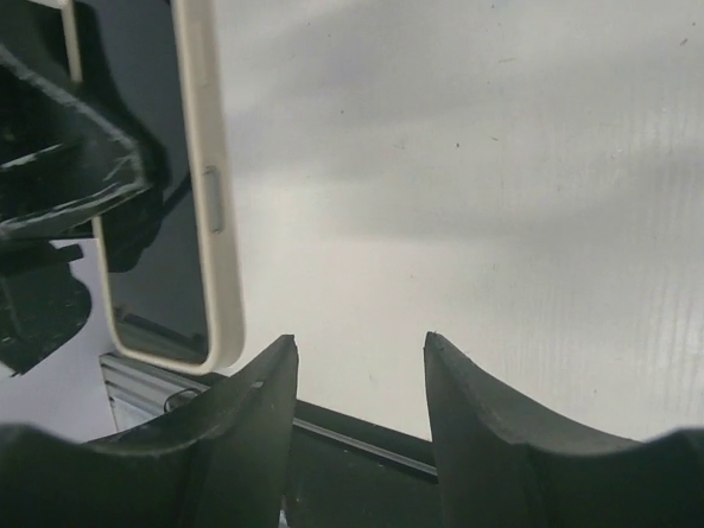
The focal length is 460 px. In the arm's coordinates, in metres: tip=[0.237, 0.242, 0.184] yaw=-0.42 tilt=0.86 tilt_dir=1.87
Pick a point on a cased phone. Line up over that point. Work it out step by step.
Cased phone: at (205, 199)
Going straight down, the gripper lands at: (535, 257)
Gap right in the image: about -0.029 m
Gap up in the image: about 0.046 m
Image right, in the arm's axes = (cos(yaw), sin(yaw)) = (cos(-0.42), sin(-0.42)) = (0.913, -0.408)
Image up, in the arm's axes = (-sin(yaw), cos(yaw)) = (0.408, 0.913)
Move = gap right * image right + gap up * image up = -0.029 * (0.913, -0.408) + 0.046 * (0.408, 0.913) = (-0.008, 0.054) m
Goal = tip + move = (0.237, 0.242) + (-0.008, 0.054) = (0.229, 0.296) m
Length of the move = sqrt((-0.008)^2 + 0.054^2) = 0.055 m
Lined up before the move (within 0.02 m)? 0.055 >= 0.02, so no
